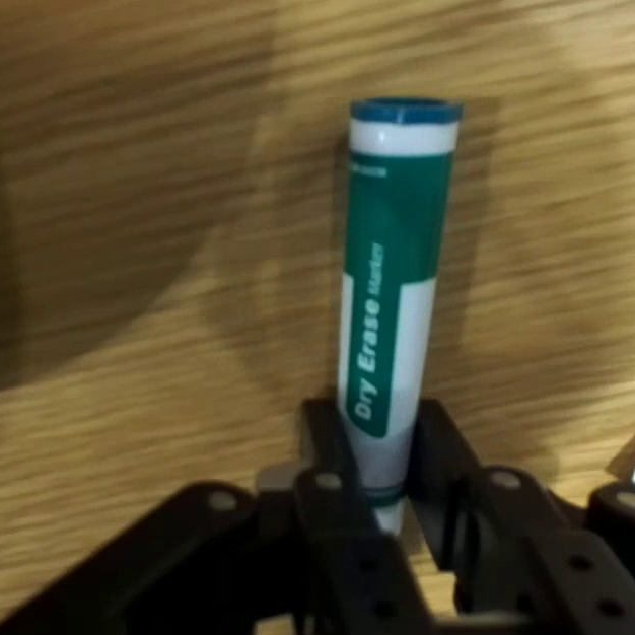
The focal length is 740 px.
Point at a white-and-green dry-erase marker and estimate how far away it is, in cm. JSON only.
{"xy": [403, 128], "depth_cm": 12.3}
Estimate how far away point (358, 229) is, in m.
0.14
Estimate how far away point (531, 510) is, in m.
0.12
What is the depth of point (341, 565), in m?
0.10
